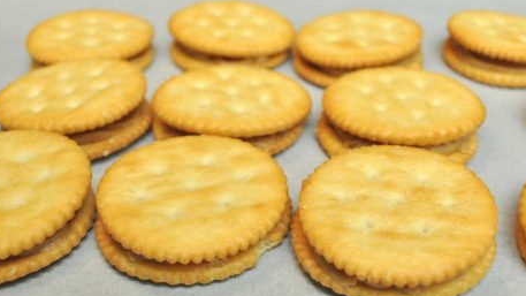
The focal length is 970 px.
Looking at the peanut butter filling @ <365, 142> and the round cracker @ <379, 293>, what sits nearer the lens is the round cracker.
